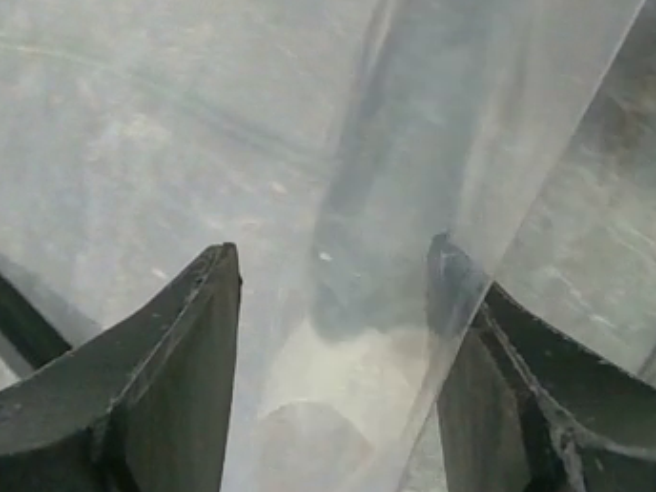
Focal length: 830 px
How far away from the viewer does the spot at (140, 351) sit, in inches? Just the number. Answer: 3.7
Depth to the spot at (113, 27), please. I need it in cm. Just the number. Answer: 26.2
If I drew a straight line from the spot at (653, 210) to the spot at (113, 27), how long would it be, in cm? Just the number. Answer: 17.7
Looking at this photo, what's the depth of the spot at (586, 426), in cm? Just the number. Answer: 7.1
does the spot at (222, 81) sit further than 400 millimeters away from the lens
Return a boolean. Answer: False
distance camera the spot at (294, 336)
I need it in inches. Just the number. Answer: 10.0
